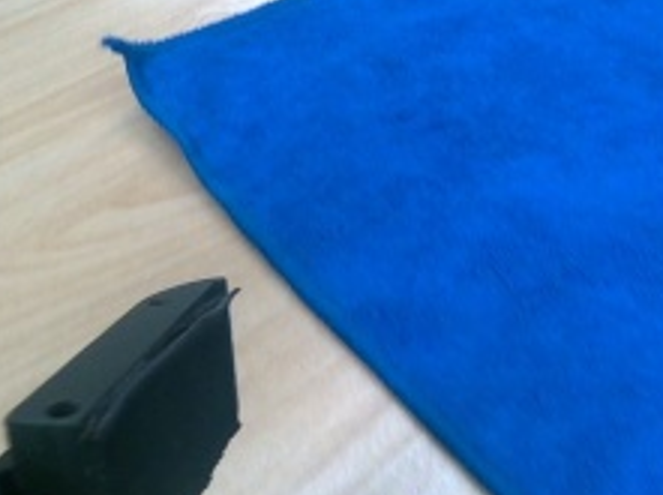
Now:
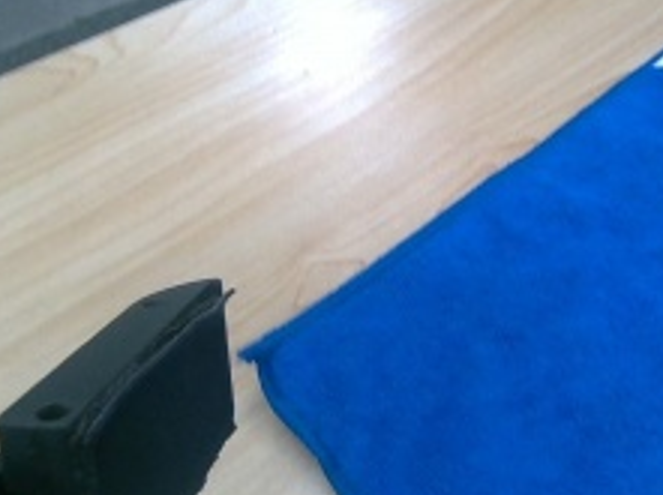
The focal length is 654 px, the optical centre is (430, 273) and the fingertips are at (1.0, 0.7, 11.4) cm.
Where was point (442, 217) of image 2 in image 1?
out of view
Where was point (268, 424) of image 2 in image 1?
[124, 105]
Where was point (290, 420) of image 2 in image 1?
[156, 112]
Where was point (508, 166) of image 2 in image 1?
out of view
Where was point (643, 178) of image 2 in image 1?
out of view
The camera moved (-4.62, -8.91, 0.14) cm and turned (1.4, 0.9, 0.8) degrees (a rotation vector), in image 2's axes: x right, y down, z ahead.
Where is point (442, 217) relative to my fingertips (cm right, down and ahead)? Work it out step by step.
In image 1: out of view, so can't triangulate
Depth ≈ 25.8 cm
Right of the camera = (x - centre x) · depth / focal length = (442 - 430) · 25.8 / 654 = 0.5 cm
Down from the camera = (y - centre y) · depth / focal length = (217 - 273) · 25.8 / 654 = -2.2 cm
From the fingertips = (right, down, depth) - fingertips = (0.5, -2.2, 25.8) - (1.0, 0.7, 11.4) = (-0.5, -2.9, 14.4) cm
Between the fingers? no
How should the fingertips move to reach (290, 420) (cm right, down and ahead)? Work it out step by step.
In image 1: (156, 112)
Lens distortion: small
With the camera's turn undone = (156, 112) rotated by (-1.4, -0.9, -0.8) degrees = (143, 132)
Shift in y = 132 - 420 = -288 px
Pixels from centre = 132 - 273 = -141 px
Depth = (focal length · move down - pixels from centre · move ahead) / shift = (654 · (-8.91) - (-141) · 0.14) / (-288) = (-5827.14 - (-19.74)) / (-288) = -5807.4 / (-288) = 20.2 cm
Right of the camera = (x - centre x) · depth / focal length = (290 - 430) · 20.2 / 654 = -4.3 cm
Down from the camera = (y - centre y) · depth / focal length = (420 - 273) · 20.2 / 654 = 4.5 cm
From the fingertips = (right, down, depth) - fingertips = (-4.3, 4.5, 20.2) - (1.0, 0.7, 11.4) = (-5.3, 3.8, 8.8) cm
Between the fingers? no
